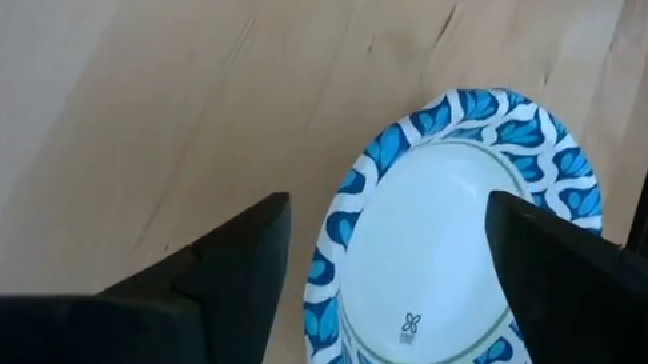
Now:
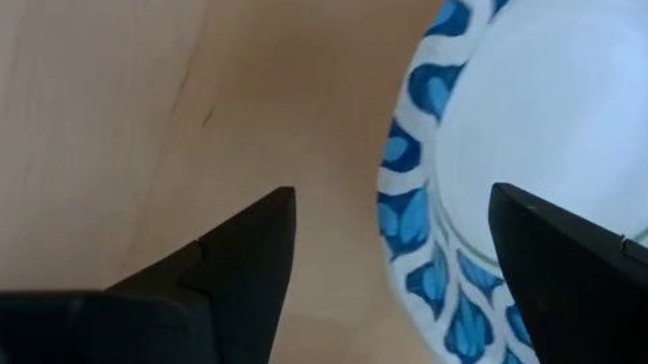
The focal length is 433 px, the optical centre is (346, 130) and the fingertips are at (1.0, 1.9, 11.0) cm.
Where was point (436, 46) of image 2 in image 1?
[344, 199]
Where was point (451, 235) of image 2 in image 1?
[352, 338]
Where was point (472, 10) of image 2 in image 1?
[365, 178]
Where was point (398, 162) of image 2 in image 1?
[319, 278]
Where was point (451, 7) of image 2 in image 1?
[352, 175]
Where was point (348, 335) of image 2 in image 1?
out of view
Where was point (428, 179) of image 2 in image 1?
[338, 291]
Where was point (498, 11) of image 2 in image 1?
[380, 178]
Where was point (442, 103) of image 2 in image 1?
[347, 237]
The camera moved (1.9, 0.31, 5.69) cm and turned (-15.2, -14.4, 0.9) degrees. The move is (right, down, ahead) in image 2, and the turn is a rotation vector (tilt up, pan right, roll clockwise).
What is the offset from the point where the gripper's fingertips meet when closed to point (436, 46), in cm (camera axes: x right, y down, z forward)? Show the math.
Same point in image 1: (344, 199)
Lens distortion: small
Without the rotation = (344, 199) rotated by (15.2, 14.4, -0.9) degrees = (456, 82)
Parallax in y = 82 - 46 = 36 px
Pixels from centre = 82 - 130 = -48 px
Depth = (focal length * move down - pixels from centre * move ahead) / parallax = (433 * 0.31 - (-48) * 5.69) / 36 = (134.23 - (-273.12)) / 36 = 407.35 / 36 = 11.3 cm
Right of the camera = (x - centre x) * depth / focal length = (436 - 346) * 11.3 / 433 = 2.3 cm
Down from the camera = (y - centre y) * depth / focal length = (46 - 130) * 11.3 / 433 = -2.2 cm
Offset = (right, down, depth) - fingertips = (2.3, -2.2, 11.3) - (1.0, 1.9, 11.0) = (1.3, -4.1, 0.3) cm
Between the fingers? no
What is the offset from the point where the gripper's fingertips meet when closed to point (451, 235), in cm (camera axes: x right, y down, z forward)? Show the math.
Same point in image 1: (352, 338)
Lens distortion: small, but there's too little parallax to triangulate reliably
Depth by eye ≈ 16.8 cm
Right of the camera = (x - centre x) * depth / focal length = (451 - 346) * 16.8 / 433 = 4.1 cm
Down from the camera = (y - centre y) * depth / focal length = (235 - 130) * 16.8 / 433 = 4.1 cm
Offset = (right, down, depth) - fingertips = (4.1, 4.1, 16.8) - (1.0, 1.9, 11.0) = (3.1, 2.2, 5.8) cm
Between the fingers? no
